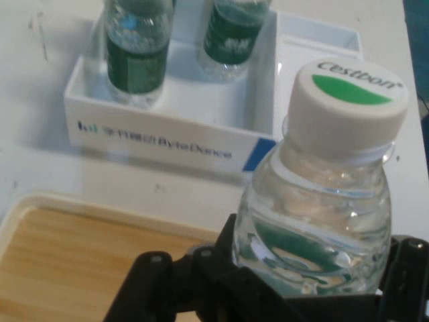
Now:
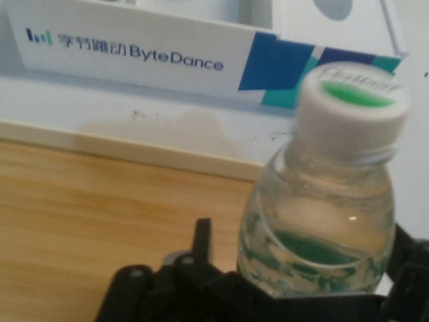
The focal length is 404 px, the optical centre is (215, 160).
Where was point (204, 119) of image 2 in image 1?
[213, 194]
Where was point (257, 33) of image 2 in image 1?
[259, 137]
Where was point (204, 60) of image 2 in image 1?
[216, 150]
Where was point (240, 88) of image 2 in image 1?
[244, 169]
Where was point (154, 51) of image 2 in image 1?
[177, 142]
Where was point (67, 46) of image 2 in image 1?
[109, 135]
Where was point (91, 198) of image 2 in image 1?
[121, 262]
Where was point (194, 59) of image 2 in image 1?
[208, 149]
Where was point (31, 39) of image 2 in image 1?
[81, 128]
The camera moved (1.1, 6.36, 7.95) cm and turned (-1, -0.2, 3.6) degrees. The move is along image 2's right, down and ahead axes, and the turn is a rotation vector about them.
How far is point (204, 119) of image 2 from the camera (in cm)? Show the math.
In image 1: (213, 194)
Lens distortion: small
Without the rotation = (213, 194) rotated by (1, 0.2, -3.6) degrees = (216, 187)
Parallax in y = 187 - 119 = 68 px
Pixels from centre = 187 - 160 = 27 px
Depth = (focal length · move down - pixels from centre · move ahead) / parallax = (404 · 6.36 - 27 · 7.95) / 68 = (2569.44 - 214.65) / 68 = 2354.79 / 68 = 34.6 cm
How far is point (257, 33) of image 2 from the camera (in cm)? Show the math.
In image 1: (259, 137)
Lens distortion: small
Without the rotation = (259, 137) rotated by (1, 0.2, -3.6) degrees = (259, 127)
Parallax in y = 127 - 33 = 94 px
Pixels from centre = 127 - 160 = -33 px
Depth = (focal length · move down - pixels from centre · move ahead) / parallax = (404 · 6.36 - (-33) · 7.95) / 94 = (2569.44 - (-262.35)) / 94 = 2831.79 / 94 = 30.1 cm
